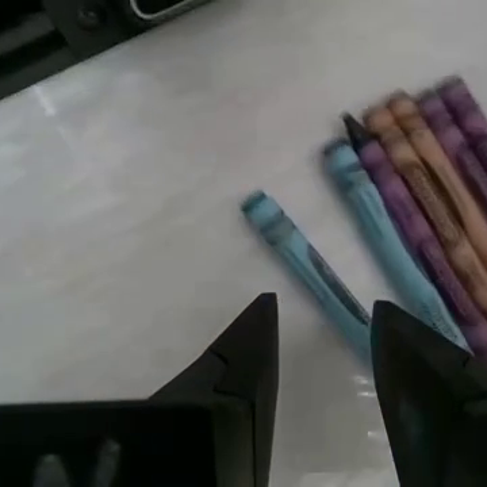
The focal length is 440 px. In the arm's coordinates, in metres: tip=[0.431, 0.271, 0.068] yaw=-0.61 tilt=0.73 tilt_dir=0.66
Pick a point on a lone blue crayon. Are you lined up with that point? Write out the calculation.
Lone blue crayon: at (305, 260)
Going straight down, the gripper lands at: (310, 328)
Error right in the image ≈ -0.003 m
Error up in the image ≈ 0.019 m
Image right, in the arm's axes = (cos(yaw), sin(yaw)) = (cos(-0.61), sin(-0.61)) = (0.820, -0.573)
Image up, in the arm's axes = (-sin(yaw), cos(yaw)) = (0.573, 0.820)
Move = error right · image right + error up · image up = -0.003 · (0.820, -0.573) + 0.019 · (0.573, 0.820) = (0.008, 0.017) m
Target = tip + move = (0.431, 0.271) + (0.008, 0.017) = (0.439, 0.288) m
Distance to move = √(0.008² + 0.017²) = 0.019 m
Lined up (within 0.02 m)? 0.019 < 0.02, so yes
